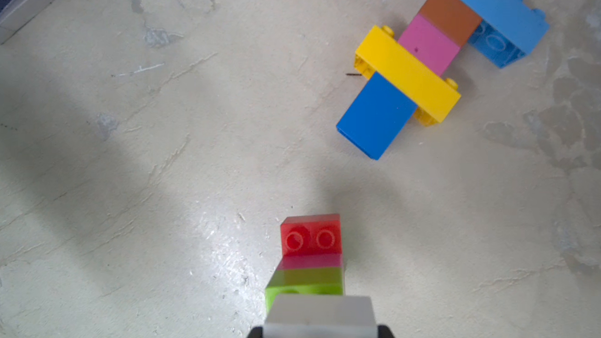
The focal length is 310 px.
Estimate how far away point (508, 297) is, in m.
0.215
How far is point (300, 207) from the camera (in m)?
0.221
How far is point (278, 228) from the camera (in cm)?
22.3
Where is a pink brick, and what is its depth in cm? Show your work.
Position in the image: (423, 40)
Endpoints: (407, 27), (450, 62)
Size in pixels = sqrt((450 - 407)^2 + (62 - 27)^2) = 55 px
Real size: about 3.1 cm
Depth = focal length * real size / size in pixels = 310 * 3.1 / 55 = 17.5 cm
